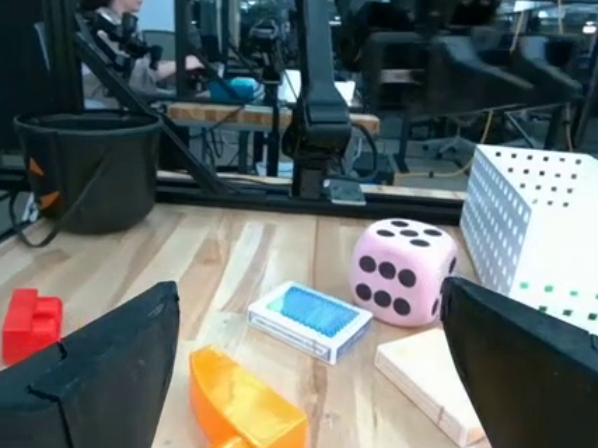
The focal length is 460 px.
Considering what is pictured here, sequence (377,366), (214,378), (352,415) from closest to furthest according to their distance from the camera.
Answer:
(214,378), (352,415), (377,366)

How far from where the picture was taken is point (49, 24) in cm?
60.3

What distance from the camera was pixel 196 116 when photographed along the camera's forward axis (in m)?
1.713

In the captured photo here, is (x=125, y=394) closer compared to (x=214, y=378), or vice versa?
(x=125, y=394)

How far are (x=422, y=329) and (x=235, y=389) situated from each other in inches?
7.89

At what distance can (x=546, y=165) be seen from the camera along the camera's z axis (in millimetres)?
618

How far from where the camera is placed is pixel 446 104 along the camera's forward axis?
34.9 centimetres

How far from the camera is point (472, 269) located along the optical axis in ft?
1.790

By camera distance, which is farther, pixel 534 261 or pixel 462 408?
pixel 534 261

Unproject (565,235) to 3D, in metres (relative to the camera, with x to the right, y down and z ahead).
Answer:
(0.214, 0.010, 0.377)

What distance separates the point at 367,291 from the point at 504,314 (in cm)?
34.4

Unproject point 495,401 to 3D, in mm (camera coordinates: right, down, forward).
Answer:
(37, 34, 88)

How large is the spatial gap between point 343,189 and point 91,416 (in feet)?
2.213

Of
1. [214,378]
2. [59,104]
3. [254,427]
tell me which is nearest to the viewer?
[254,427]

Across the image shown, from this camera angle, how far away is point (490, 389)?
8.9cm

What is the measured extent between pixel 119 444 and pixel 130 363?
0.013m

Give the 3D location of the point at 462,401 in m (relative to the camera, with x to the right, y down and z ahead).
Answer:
(0.111, 0.120, 0.313)

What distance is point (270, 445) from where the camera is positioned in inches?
9.97

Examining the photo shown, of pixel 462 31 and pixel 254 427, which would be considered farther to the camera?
pixel 462 31

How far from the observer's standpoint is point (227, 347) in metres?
0.376

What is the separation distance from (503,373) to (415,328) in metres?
0.349

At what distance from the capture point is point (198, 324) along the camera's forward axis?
40.5 centimetres

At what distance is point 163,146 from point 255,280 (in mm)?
288
